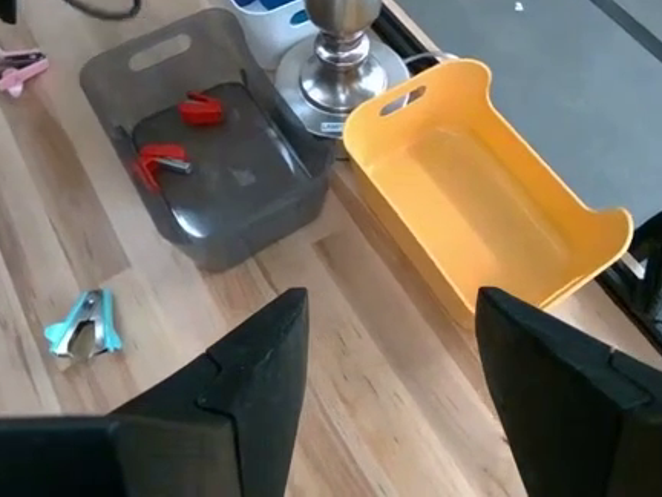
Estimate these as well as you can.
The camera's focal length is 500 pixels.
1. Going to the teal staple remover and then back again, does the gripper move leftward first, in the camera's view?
yes
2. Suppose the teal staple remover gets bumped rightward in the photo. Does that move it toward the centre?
yes
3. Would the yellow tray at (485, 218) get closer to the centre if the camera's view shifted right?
yes
